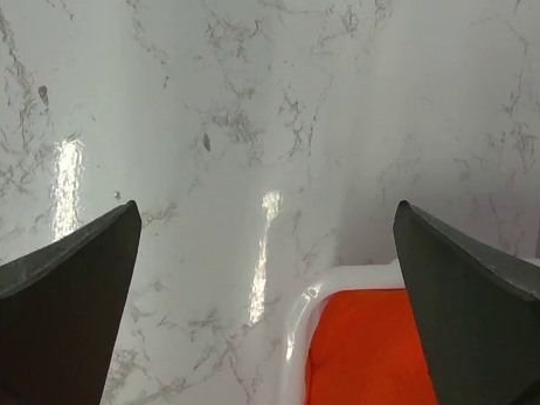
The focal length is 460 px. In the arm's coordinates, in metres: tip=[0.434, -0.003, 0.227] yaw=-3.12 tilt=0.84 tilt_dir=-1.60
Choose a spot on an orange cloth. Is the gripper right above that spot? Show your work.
Orange cloth: pixel (368, 376)
Spot straight below the gripper: (251, 172)
Gap right in the image ≈ 0.057 m
Gap up in the image ≈ -0.097 m
Image right, in the arm's axes = (cos(yaw), sin(yaw)) = (cos(-3.12), sin(-3.12)) = (-1.000, -0.022)
Image up, in the arm's axes = (-sin(yaw), cos(yaw)) = (0.022, -1.000)
Move = gap right · image right + gap up · image up = 0.057 · (-1.000, -0.022) + (-0.097) · (0.022, -1.000) = (-0.059, 0.096) m
New position = tip + move = (0.434, -0.003) + (-0.059, 0.096) = (0.375, 0.093) m
Distance to move = √((-0.059)² + 0.096²) = 0.113 m
Lined up (within 0.02 m)? 0.113 ≥ 0.02, so no
